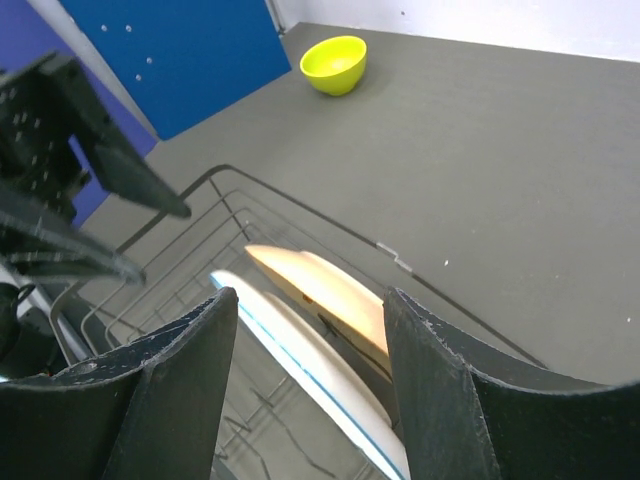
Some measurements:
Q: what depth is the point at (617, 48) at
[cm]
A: 52.9
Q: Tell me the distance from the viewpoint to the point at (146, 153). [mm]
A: 733
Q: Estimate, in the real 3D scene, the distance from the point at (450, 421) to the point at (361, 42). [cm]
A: 66.6
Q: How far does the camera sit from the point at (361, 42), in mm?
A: 634
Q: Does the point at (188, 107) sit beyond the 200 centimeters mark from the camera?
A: no
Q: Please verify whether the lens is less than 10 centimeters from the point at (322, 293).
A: no
